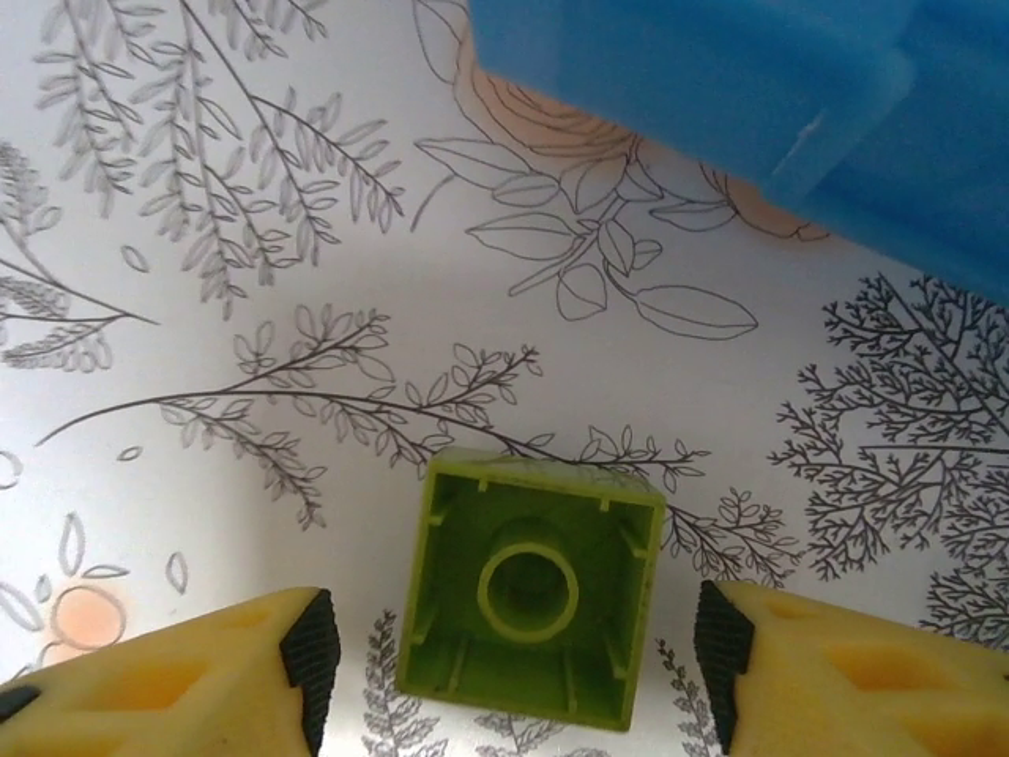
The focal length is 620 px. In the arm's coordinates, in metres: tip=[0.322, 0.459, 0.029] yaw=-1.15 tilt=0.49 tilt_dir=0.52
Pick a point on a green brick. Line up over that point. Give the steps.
Green brick: at (530, 587)
Where the gripper would land: (516, 612)
Gap right in the image ≈ 0.002 m
Gap up in the image ≈ 0.005 m
Image right, in the arm's axes = (cos(yaw), sin(yaw)) = (cos(-1.15), sin(-1.15)) = (0.408, -0.913)
Image up, in the arm's axes = (-sin(yaw), cos(yaw)) = (0.913, 0.408)
Move = gap right × image right + gap up × image up = 0.002 × (0.408, -0.913) + 0.005 × (0.913, 0.408) = (0.005, 0.000) m
New position = tip + move = (0.322, 0.459) + (0.005, 0.000) = (0.327, 0.459) m
Length of the move = √(0.005² + 0.000²) = 0.005 m
Lined up before moving (within 0.02 m)? 0.005 < 0.02, so yes
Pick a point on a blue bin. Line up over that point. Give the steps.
Blue bin: at (860, 109)
Where the gripper would land: (516, 612)
Gap right in the image ≈ 0.033 m
Gap up in the image ≈ 0.057 m
Image right, in the arm's axes = (cos(yaw), sin(yaw)) = (cos(-1.15), sin(-1.15)) = (0.408, -0.913)
Image up, in the arm's axes = (-sin(yaw), cos(yaw)) = (0.913, 0.408)
Move = gap right × image right + gap up × image up = 0.033 × (0.408, -0.913) + 0.057 × (0.913, 0.408) = (0.066, -0.007) m
New position = tip + move = (0.322, 0.459) + (0.066, -0.007) = (0.388, 0.452) m
Length of the move = √(0.066² + (-0.007)²) = 0.066 m
Lined up before moving (within 0.02 m)? 0.066 ≥ 0.02, so no
